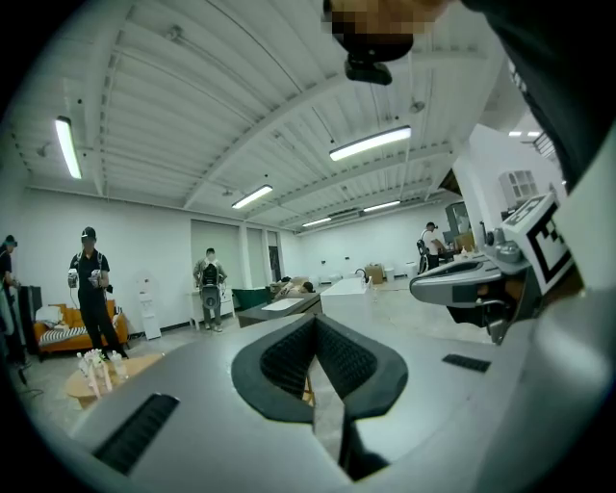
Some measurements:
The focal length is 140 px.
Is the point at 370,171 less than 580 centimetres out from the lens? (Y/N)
Y.
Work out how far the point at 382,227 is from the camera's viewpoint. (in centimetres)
Roughly 494.1 centimetres.
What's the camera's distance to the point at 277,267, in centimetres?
Roughly 525.1 centimetres.
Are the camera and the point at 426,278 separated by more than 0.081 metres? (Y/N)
Y.
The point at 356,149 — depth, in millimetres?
Roughly 1775 millimetres.
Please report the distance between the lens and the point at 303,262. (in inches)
Roughly 229.2 inches.
